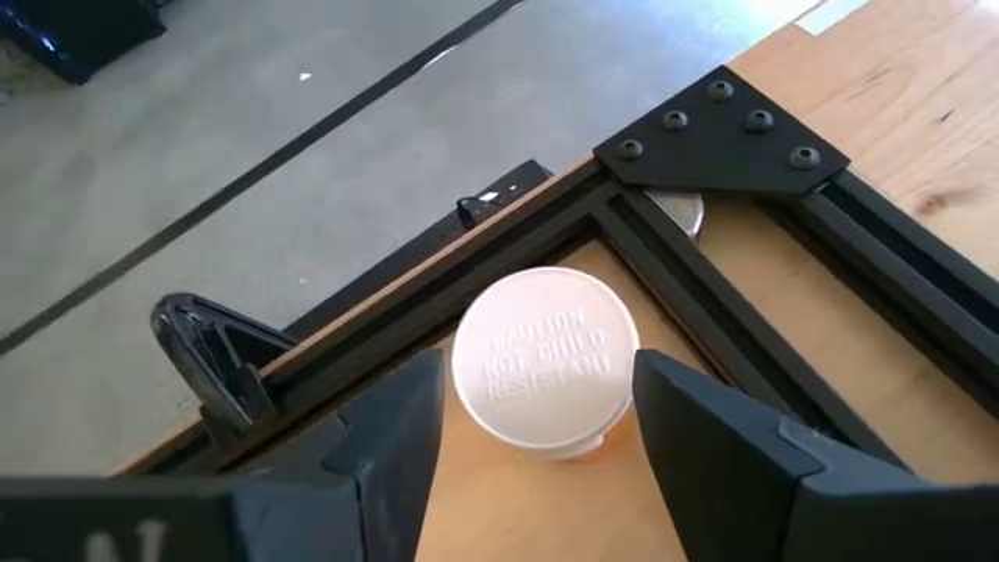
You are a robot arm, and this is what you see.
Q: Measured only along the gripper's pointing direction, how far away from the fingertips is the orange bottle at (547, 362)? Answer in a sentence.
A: Ignoring sideways offset, the orange bottle at (547, 362) is ahead of the fingertips along the approach axis by 9 millimeters.
